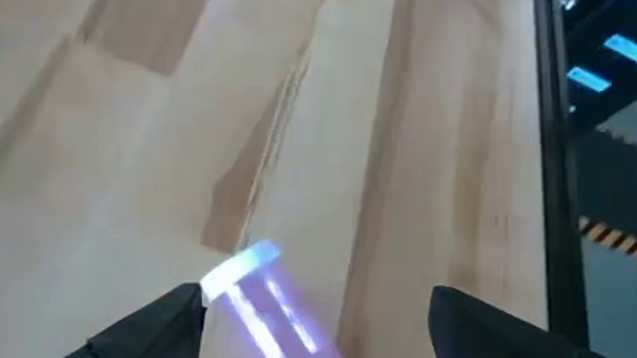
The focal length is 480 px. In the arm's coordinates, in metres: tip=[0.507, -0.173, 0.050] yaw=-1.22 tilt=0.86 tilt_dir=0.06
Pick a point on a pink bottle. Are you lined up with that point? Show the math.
Pink bottle: at (247, 285)
Spot straight below the gripper: (272, 348)
Gap right in the image ≈ -0.010 m
Gap up in the image ≈ 0.017 m
Image right, in the arm's axes = (cos(yaw), sin(yaw)) = (cos(-1.22), sin(-1.22)) = (0.344, -0.939)
Image up, in the arm's axes = (-sin(yaw), cos(yaw)) = (0.939, 0.344)
Move = gap right × image right + gap up × image up = -0.010 × (0.344, -0.939) + 0.017 × (0.939, 0.344) = (0.013, 0.015) m
Target = tip + move = (0.507, -0.173) + (0.013, 0.015) = (0.520, -0.158) m
Distance to move = √(0.013² + 0.015²) = 0.01985 m
Lined up (within 0.02 m)? 0.01985 < 0.02, so yes
